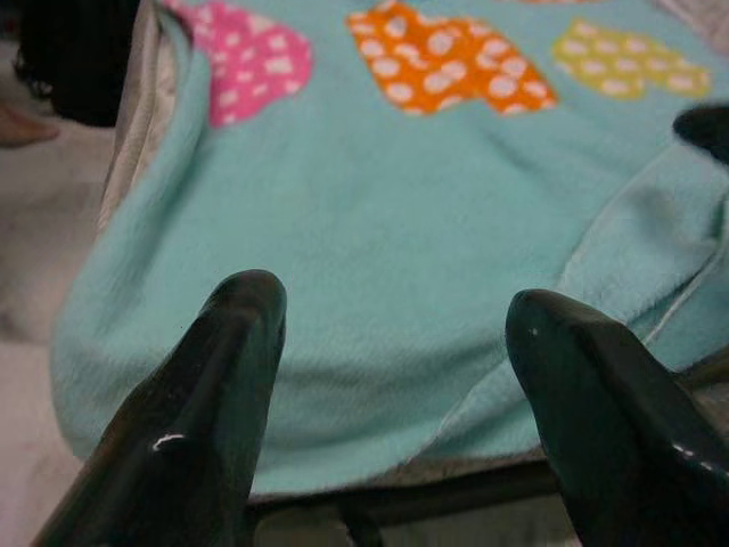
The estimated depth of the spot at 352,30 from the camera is 36.3 centimeters.
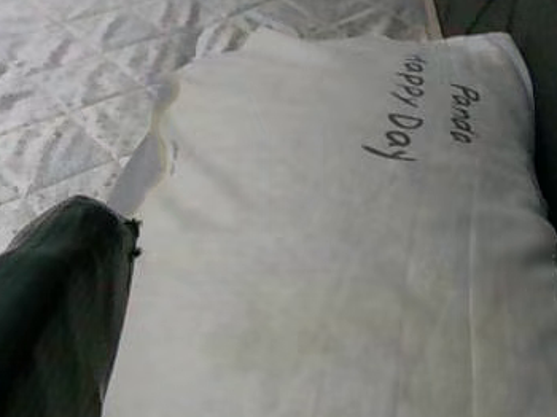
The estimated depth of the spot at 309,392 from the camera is 27.6 centimeters.
